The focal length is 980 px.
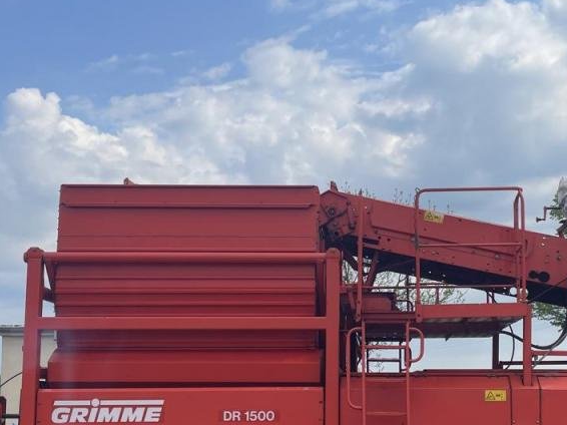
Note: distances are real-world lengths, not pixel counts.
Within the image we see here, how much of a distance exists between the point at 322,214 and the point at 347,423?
1621 millimetres

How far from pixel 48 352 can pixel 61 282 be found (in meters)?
1.13

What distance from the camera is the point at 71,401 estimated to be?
687cm

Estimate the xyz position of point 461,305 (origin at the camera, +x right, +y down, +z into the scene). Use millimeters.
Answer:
(1267, 659, 6876)

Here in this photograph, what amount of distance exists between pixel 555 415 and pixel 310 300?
1.93 m

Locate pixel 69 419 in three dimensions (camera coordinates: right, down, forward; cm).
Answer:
(-147, 144, 686)

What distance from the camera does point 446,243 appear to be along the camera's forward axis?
7373 mm

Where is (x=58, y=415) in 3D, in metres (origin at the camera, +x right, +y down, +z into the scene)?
(-1.55, 1.41, 6.86)

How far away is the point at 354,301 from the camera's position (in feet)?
23.6

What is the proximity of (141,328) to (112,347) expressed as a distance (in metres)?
0.32

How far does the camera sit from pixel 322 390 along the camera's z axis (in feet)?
22.3

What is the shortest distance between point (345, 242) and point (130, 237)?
161 cm

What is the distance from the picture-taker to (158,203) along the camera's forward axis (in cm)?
722

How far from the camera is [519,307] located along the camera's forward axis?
690 cm

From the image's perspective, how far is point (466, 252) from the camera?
24.2ft

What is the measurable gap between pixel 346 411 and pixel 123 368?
62.7 inches

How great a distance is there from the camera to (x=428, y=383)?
689cm

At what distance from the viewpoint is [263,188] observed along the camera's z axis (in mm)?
7201
